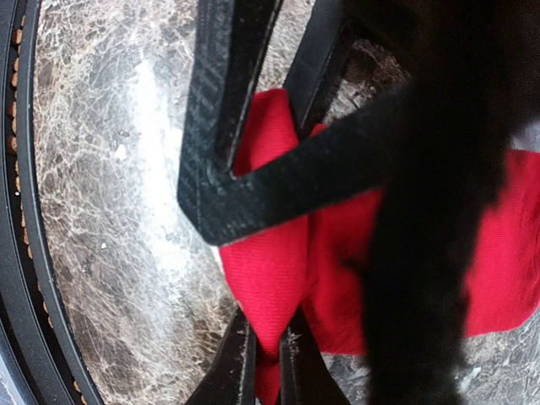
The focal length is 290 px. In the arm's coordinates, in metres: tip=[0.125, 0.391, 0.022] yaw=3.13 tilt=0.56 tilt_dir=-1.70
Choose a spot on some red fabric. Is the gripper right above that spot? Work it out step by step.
Red fabric: pixel (288, 266)
Going straight down, the gripper lands at: (262, 289)
Error right in the picture ≈ 0.005 m
Error up in the picture ≈ 0.015 m
Picture right, in the arm's axes = (cos(yaw), sin(yaw)) = (cos(3.13), sin(3.13)) = (-1.000, 0.012)
Picture up, in the arm's axes = (-sin(yaw), cos(yaw)) = (-0.012, -1.000)
Move = error right × picture right + error up × picture up = 0.005 × (-1.000, 0.012) + 0.015 × (-0.012, -1.000) = (-0.005, -0.015) m
Goal = tip + move = (0.125, 0.391) + (-0.005, -0.015) = (0.120, 0.376) m
Length of the move = √((-0.005)² + (-0.015)²) = 0.016 m
Lined up (within 0.02 m)? 0.016 < 0.02, so yes
